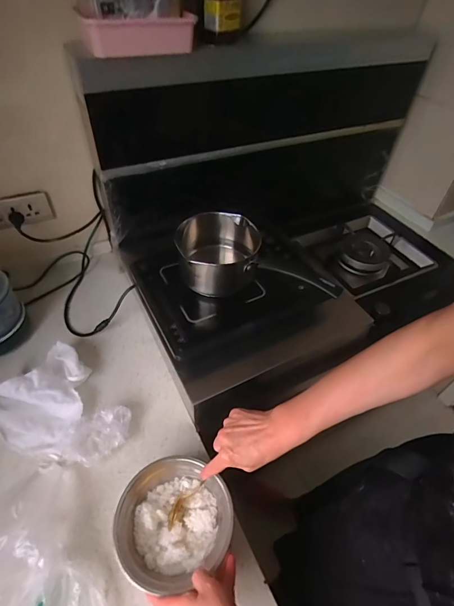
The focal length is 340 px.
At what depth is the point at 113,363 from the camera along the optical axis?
0.732 metres

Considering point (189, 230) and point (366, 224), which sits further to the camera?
point (366, 224)

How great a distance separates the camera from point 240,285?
0.661 metres

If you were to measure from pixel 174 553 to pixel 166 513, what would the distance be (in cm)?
5.5

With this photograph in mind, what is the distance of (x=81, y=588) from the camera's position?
1.475ft

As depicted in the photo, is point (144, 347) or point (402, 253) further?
point (402, 253)

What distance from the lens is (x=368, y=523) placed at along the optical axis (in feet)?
1.284

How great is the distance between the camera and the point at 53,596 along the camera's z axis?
435 mm

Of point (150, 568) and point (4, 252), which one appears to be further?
point (4, 252)

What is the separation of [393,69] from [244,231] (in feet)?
2.447

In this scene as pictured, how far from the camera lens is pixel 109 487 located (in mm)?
561

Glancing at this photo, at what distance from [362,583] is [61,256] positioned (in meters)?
0.943

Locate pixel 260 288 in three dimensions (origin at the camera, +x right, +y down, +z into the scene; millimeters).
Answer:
(69, -29, 698)

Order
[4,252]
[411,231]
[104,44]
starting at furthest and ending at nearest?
[411,231] → [4,252] → [104,44]

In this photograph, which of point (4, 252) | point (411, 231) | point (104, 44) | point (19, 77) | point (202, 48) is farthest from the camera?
point (411, 231)

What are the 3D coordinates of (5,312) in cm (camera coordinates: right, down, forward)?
(-46.1, 2.0, 70.7)

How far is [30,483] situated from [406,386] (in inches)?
23.27

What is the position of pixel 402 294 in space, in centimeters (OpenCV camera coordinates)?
(47.7, -2.4, 92.8)

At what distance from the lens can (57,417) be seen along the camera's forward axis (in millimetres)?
630

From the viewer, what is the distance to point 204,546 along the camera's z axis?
497 mm

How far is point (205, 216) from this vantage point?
703 millimetres

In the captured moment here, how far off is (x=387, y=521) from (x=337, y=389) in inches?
5.79

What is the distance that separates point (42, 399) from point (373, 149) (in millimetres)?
1193
